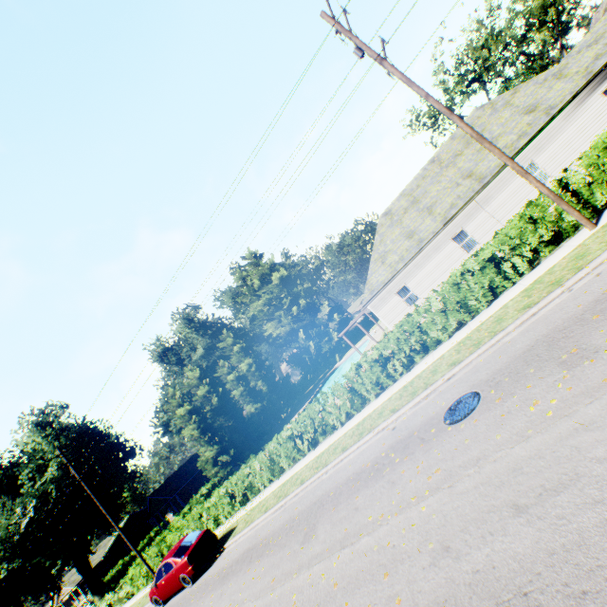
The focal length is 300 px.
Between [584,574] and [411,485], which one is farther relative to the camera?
[411,485]

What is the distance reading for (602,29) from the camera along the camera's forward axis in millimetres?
17094

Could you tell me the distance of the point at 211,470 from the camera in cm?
3378

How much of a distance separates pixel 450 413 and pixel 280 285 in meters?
44.8

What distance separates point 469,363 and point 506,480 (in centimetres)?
496

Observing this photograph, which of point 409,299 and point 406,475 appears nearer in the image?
point 406,475

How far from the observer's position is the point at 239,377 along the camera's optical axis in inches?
1720

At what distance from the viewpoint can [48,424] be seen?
3503 centimetres

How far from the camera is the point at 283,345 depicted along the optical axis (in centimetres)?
5181

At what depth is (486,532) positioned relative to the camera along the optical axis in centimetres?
430

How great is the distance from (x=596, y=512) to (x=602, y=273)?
6251 mm

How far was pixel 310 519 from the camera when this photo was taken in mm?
9391

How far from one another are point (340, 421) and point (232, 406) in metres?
24.9

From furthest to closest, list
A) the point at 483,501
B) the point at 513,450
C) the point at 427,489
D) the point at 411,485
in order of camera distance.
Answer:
the point at 411,485 → the point at 427,489 → the point at 513,450 → the point at 483,501

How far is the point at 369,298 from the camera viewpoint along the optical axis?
880 inches

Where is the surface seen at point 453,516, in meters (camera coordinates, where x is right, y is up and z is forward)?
(2.47, -3.50, 4.99)

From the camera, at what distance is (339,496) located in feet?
29.7

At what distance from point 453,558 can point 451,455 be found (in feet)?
7.16

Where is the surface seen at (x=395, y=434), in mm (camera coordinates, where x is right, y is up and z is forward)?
(2830, -4061, 9383)

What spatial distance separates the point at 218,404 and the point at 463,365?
34222mm

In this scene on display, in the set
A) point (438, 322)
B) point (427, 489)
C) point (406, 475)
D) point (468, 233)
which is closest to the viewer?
point (427, 489)

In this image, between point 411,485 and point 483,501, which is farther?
point 411,485

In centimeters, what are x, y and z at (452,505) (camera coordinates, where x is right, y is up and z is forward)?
(255, -346, 518)
